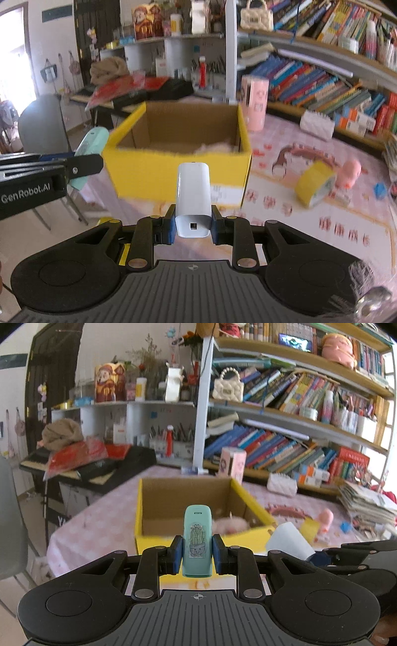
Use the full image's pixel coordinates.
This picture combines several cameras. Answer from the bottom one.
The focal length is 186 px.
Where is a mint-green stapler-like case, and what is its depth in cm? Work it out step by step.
Location: (197, 541)
Edges: (184, 541), (211, 541)
Apparent size = 211 - 184 = 27 px
True size ≈ 1.9 cm
Depth = focal length × true size / apparent size = 186 × 1.9 / 27 = 13.1 cm
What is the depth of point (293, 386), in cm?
62.0
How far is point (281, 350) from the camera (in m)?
0.528
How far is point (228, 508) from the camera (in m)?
0.498
